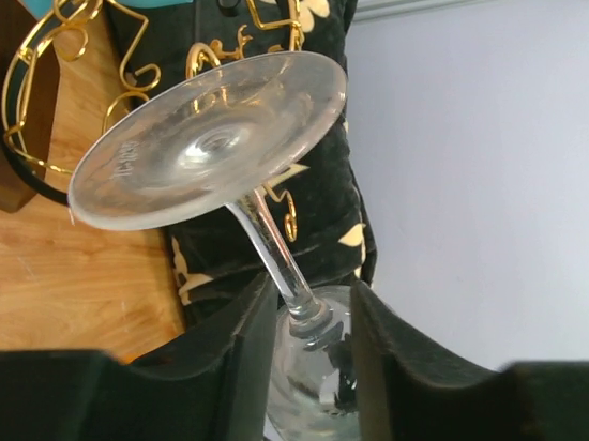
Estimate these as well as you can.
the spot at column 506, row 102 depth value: 0.832 meters
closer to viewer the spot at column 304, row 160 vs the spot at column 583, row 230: The spot at column 304, row 160
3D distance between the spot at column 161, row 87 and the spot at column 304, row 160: 0.222 meters
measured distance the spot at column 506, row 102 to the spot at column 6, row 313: 0.883 meters
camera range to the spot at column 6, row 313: 0.379 meters
